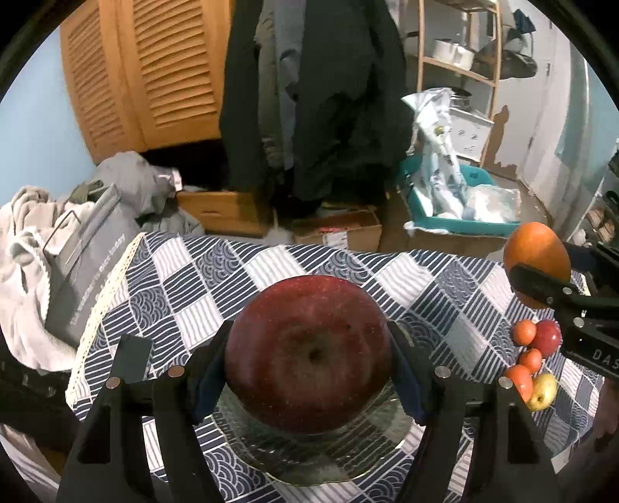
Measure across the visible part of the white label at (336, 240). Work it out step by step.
Physical size ≈ 7.8 cm
Endpoints: (322, 240), (347, 240)
Size in pixels = 347 - 322 = 25 px
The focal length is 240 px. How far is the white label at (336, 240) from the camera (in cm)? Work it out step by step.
Distance from the camera = focal length * physical size / size in pixels = 240 * 7.8 / 25 = 74.9 cm
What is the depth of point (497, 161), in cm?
126.3
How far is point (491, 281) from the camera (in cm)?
33.6
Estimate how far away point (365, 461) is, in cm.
20.0
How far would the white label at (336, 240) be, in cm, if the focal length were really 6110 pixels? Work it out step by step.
Distance from the camera = focal length * physical size / size in pixels = 6110 * 7.8 / 25 = 1906.3 cm
